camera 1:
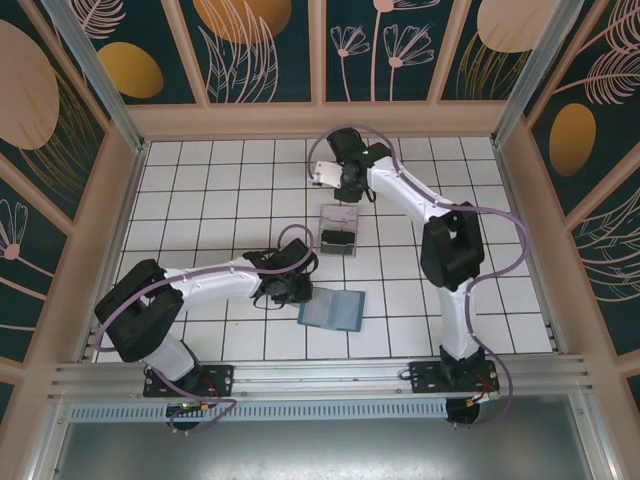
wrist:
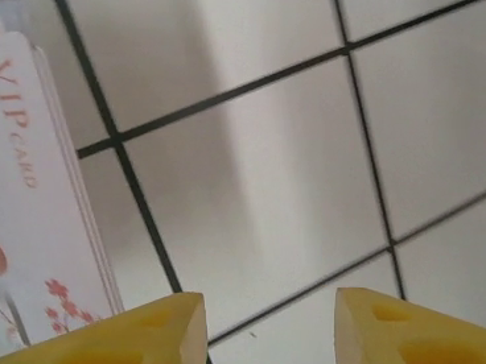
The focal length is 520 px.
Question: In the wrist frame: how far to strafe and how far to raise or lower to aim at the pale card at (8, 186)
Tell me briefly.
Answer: Adjust 62 millimetres to the left and 3 millimetres up.

